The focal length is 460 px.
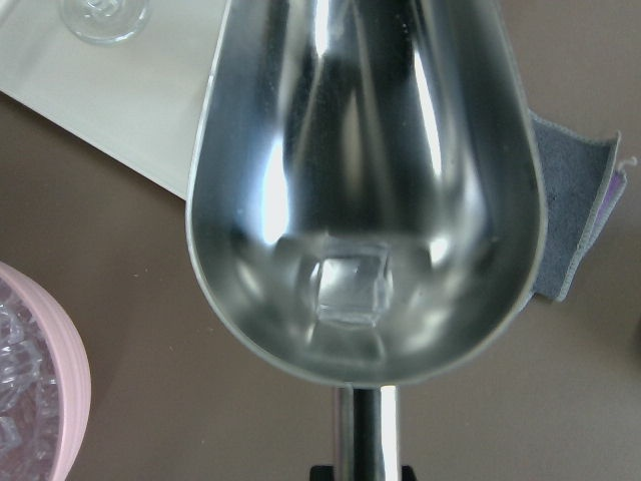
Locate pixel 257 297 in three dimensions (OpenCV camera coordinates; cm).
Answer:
(-1.8, 1.6, 12.9)

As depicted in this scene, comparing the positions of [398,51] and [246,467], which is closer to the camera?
[398,51]

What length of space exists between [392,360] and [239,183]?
6.6cm

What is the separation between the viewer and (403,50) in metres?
0.149

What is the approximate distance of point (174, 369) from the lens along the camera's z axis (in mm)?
337

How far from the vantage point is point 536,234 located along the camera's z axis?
0.178 meters

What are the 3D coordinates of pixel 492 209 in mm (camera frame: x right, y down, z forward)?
(51, -9, 140)

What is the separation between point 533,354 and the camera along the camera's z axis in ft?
1.112

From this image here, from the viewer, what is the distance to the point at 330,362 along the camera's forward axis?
12.1cm

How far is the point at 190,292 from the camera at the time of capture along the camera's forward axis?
1.127ft

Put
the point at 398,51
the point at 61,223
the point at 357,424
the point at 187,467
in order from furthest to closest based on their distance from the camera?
the point at 61,223, the point at 187,467, the point at 398,51, the point at 357,424

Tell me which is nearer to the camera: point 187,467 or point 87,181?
point 187,467

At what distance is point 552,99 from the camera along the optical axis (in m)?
0.361

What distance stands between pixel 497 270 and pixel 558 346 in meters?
0.249

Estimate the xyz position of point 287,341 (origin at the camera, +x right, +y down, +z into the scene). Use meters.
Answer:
(-0.009, 0.027, 0.124)

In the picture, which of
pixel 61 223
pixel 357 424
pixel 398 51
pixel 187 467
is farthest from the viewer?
pixel 61 223

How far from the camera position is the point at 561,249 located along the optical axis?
0.335 meters

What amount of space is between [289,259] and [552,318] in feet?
0.911

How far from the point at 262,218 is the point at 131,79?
0.936ft

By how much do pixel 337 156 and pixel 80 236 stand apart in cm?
27.6

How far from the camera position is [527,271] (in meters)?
0.139

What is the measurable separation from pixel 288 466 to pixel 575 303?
0.789ft

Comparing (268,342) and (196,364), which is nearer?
(268,342)
